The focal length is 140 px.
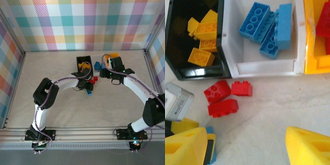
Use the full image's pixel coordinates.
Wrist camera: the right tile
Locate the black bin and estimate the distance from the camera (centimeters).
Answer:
(195, 73), 25.7 centimeters

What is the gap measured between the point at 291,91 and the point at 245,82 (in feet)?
0.275

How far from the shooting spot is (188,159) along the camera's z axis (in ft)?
0.213

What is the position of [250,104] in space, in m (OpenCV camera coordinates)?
(0.005, 0.041, 0.256)

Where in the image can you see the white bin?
[265,67]

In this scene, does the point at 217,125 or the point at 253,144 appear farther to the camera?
the point at 217,125

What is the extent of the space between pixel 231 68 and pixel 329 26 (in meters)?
0.168

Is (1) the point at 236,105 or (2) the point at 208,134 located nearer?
(2) the point at 208,134

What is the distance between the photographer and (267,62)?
217 mm

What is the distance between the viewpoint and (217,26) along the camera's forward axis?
216 mm

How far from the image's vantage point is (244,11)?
11.32 inches

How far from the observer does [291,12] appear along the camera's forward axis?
20.9 cm

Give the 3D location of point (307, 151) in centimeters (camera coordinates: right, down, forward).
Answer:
(2.8, 3.2, 6.3)

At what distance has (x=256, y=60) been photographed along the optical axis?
26.8cm

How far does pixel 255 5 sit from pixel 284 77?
0.141 meters

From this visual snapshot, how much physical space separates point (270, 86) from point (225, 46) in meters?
0.110

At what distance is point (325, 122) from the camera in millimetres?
218

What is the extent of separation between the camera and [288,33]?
20.2cm
